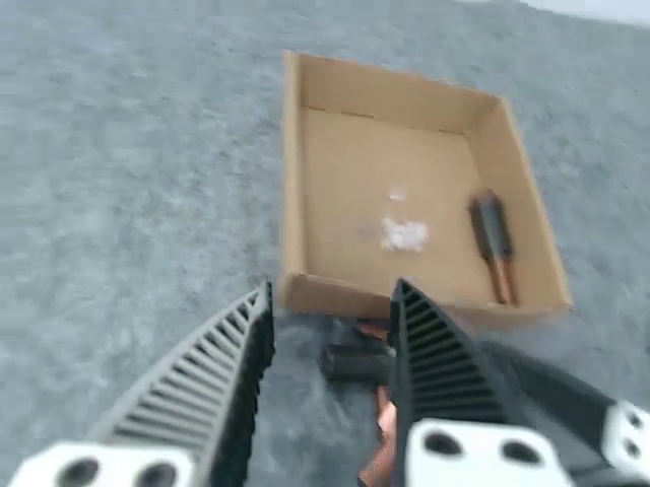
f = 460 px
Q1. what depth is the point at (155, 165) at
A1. 26 cm

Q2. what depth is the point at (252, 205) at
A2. 26 cm

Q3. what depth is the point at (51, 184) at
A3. 24 cm

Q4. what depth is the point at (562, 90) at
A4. 42 cm

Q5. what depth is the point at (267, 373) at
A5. 21 cm

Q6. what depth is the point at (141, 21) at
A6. 31 cm

